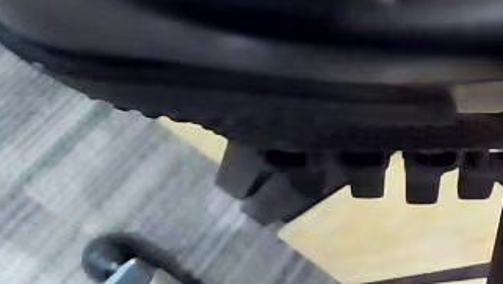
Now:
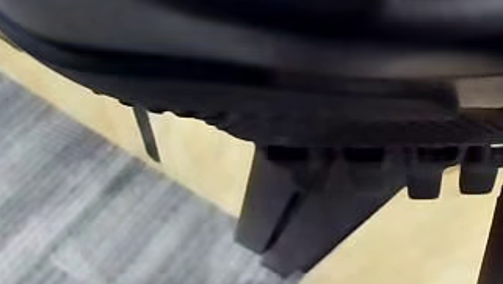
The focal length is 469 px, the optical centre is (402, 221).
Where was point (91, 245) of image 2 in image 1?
[67, 178]
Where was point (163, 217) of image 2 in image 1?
[142, 154]
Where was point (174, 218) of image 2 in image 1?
[153, 157]
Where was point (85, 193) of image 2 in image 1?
[61, 124]
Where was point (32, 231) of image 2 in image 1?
[5, 159]
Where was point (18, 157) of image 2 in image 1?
out of view
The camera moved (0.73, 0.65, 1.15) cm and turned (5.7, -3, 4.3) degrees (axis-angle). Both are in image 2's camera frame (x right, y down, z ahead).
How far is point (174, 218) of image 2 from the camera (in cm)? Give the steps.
Match in image 1: (153, 157)
Lens distortion: small
With the camera's turn undone = (153, 157) rotated by (-5.7, 3, -4.3) degrees = (183, 222)
Shift in x = 183 - 174 = 9 px, too small to triangulate
Depth ≈ 64.3 cm
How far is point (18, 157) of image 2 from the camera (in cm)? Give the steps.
Match in image 1: out of view, so can't triangulate
Depth ≈ 61.2 cm
